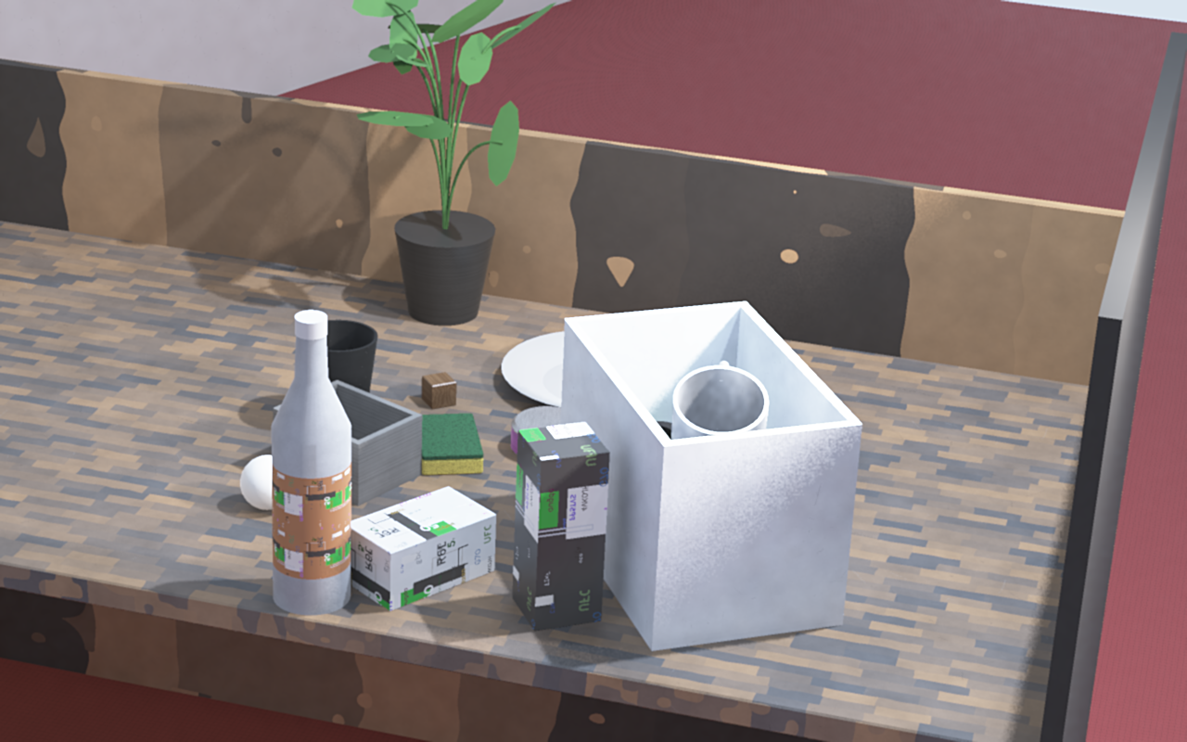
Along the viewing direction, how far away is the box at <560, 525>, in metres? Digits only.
2.45

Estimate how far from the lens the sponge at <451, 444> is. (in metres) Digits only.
2.79

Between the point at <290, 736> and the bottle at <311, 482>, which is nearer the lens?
bottle at <311, 482>

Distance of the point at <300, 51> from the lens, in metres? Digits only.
6.00

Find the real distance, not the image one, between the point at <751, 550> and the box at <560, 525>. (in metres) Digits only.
0.18

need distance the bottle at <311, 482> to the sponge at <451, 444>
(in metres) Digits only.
0.37

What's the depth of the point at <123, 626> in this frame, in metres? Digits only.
3.60

